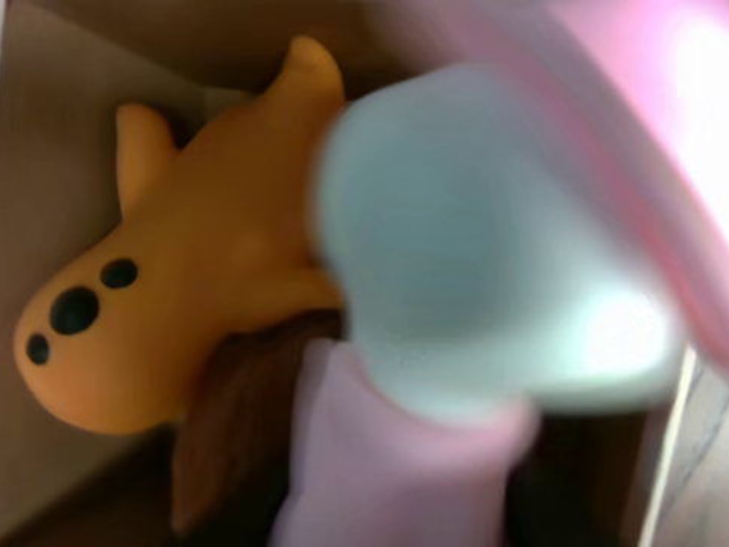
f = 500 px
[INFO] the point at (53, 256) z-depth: 18 cm
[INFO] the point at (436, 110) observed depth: 8 cm
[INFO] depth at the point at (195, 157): 16 cm
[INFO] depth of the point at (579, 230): 7 cm
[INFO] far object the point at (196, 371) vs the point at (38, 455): the point at (38, 455)
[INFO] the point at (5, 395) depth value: 18 cm
